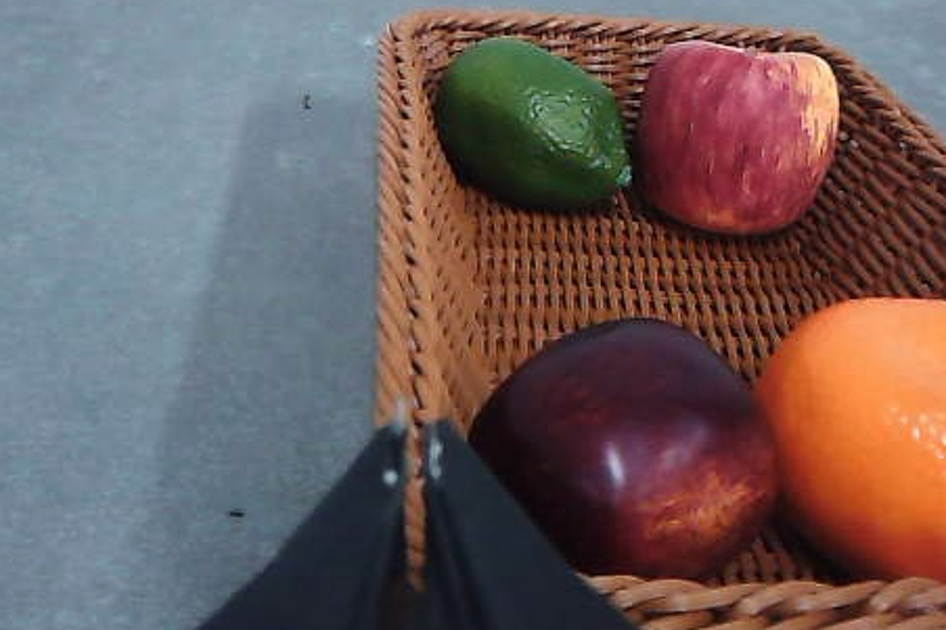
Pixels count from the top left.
Sliding the basket at column 484, row 277 over to the orange fruit at column 915, row 413 would move it in the image in this vertical direction: down.
The green fruit at column 530, row 124 is placed, relative to the orange fruit at column 915, row 413, to the left in this shot.
Relative to the orange fruit at column 915, row 413, the basket at column 484, row 277 is on the left in the image.
Sliding the green fruit at column 530, row 124 over to the basket at column 484, row 277 would move it in the image in this vertical direction: down.
the basket at column 484, row 277 is the destination; in depth from the camera, the orange fruit at column 915, row 413 goes farther
